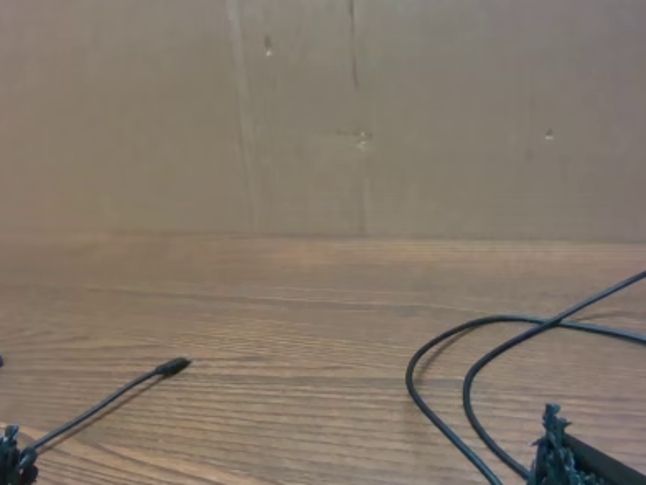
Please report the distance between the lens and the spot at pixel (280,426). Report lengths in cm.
I'd say 36.7 cm.
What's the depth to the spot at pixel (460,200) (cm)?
The spot at pixel (460,200) sits about 61.5 cm away.
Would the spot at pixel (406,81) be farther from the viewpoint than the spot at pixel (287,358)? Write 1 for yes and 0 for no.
1
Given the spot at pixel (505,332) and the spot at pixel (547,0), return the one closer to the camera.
The spot at pixel (505,332) is nearer.
